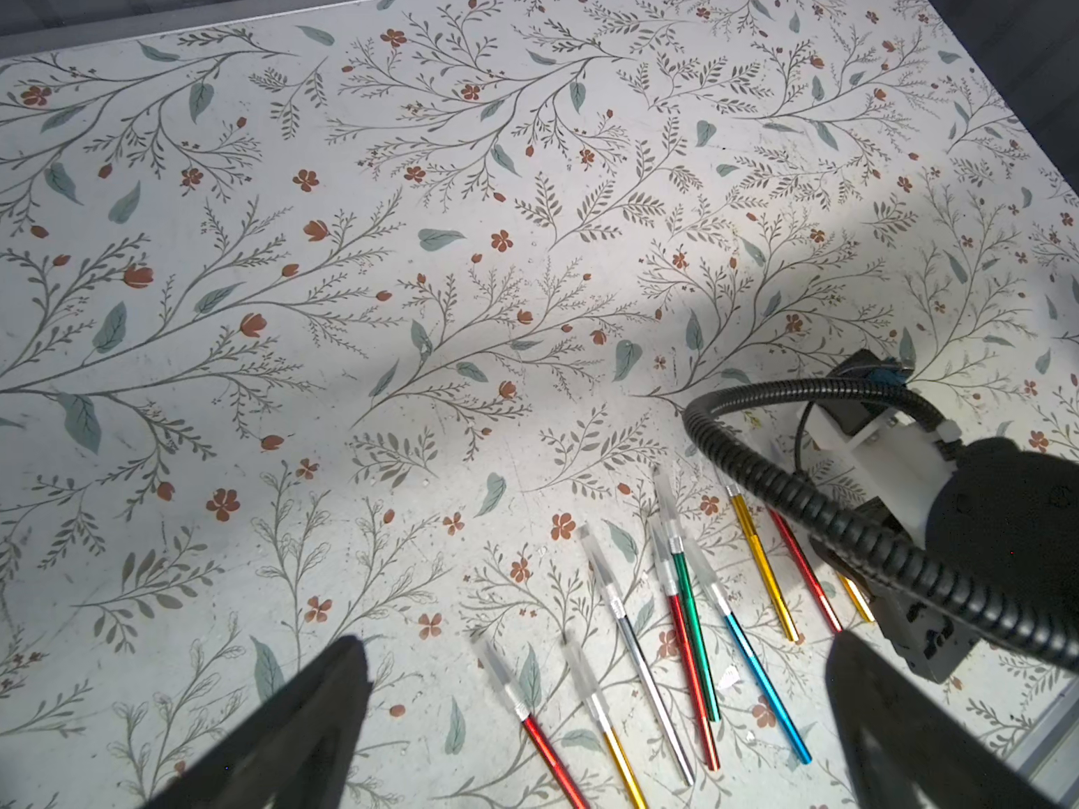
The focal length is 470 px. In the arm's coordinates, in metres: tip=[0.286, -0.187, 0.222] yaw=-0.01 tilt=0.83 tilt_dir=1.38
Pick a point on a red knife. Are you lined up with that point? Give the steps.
Red knife: pixel (553, 752)
Going straight down, the gripper lands at: (524, 599)
Error right in the picture: about 0.019 m
Error up in the picture: about -0.074 m
Picture right, in the arm's axes = (cos(yaw), sin(yaw)) = (cos(-0.01), sin(-0.01)) = (1.000, -0.010)
Picture up, in the arm's axes = (-sin(yaw), cos(yaw)) = (0.010, 1.000)
Move = error right * picture right + error up * picture up = 0.019 * (1.000, -0.010) + (-0.074) * (0.010, 1.000) = (0.018, -0.074) m
Target = tip + move = (0.286, -0.187) + (0.018, -0.074) = (0.304, -0.261) m
Length of the move = sqrt(0.018^2 + (-0.074)^2) = 0.076 m
Lined up (within 0.02 m)? 0.076 >= 0.02, so no
